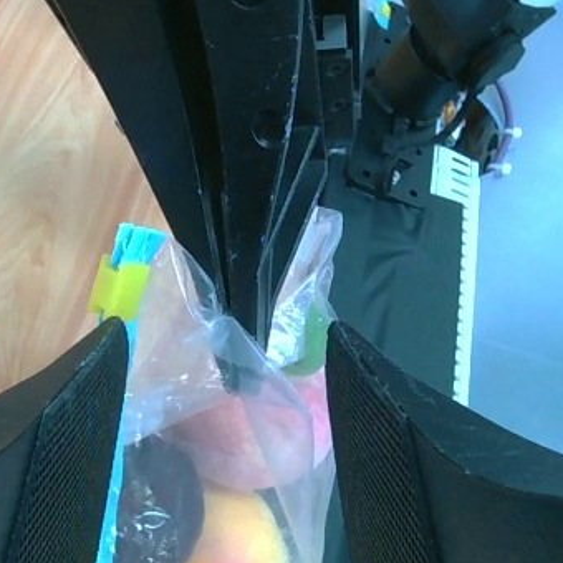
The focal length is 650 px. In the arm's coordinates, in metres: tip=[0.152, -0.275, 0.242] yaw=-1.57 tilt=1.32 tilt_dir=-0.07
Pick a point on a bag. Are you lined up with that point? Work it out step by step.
Bag: pixel (235, 399)
Where the gripper would land if lowered straight down: (205, 361)
Gap right in the picture ~ 0.010 m
Gap up in the picture ~ -0.008 m
Picture right, in the arm's axes = (cos(yaw), sin(yaw)) = (cos(-1.57), sin(-1.57)) = (0.001, -1.000)
Picture up, in the arm's axes = (-sin(yaw), cos(yaw)) = (1.000, 0.001)
Move = gap right * picture right + gap up * picture up = 0.010 * (0.001, -1.000) + (-0.008) * (1.000, 0.001) = (-0.008, -0.010) m
Goal = tip + move = (0.152, -0.275) + (-0.008, -0.010) = (0.144, -0.285) m
Distance to move = sqrt((-0.008)**2 + (-0.010)**2) = 0.013 m
Lined up (within 0.02 m)? 0.013 < 0.02, so yes
